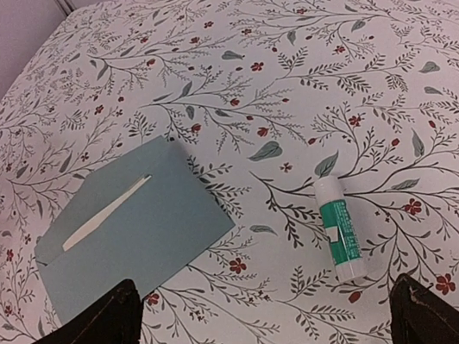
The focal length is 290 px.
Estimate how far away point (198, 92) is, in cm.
35.5
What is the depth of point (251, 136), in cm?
30.6
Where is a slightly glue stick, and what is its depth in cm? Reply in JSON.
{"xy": [348, 260], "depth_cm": 20.3}
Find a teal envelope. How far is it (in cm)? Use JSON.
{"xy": [166, 223], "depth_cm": 27.1}
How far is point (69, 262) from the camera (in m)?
0.26
